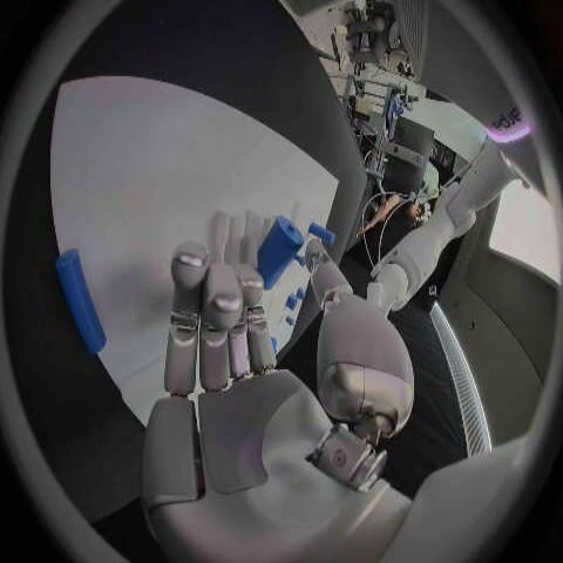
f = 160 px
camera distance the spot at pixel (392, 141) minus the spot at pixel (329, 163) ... 63 cm
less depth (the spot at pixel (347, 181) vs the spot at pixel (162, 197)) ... the spot at pixel (162, 197)
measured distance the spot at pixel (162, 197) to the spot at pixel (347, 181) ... 41 cm
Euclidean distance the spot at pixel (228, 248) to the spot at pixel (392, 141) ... 148 cm
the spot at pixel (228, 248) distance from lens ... 14 cm
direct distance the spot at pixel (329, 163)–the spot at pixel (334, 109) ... 8 cm
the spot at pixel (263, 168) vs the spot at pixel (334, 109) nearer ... the spot at pixel (263, 168)
